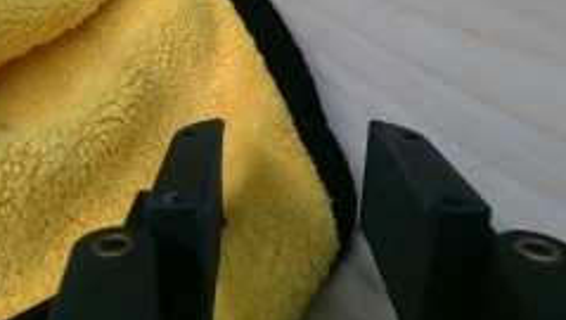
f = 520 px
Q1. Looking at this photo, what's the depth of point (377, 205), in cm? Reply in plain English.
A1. The z-distance from the camera to point (377, 205) is 9.2 cm.

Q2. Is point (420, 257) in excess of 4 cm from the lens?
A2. Yes.

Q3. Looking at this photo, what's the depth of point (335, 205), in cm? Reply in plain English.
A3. Point (335, 205) appears at a camera distance of 10.1 cm.

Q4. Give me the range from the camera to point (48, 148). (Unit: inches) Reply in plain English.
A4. The depth of point (48, 148) is 4.2 in.

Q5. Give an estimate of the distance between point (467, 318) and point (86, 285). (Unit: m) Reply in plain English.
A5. The distance of point (467, 318) from point (86, 285) is about 0.053 m.

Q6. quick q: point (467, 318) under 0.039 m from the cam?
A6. No.

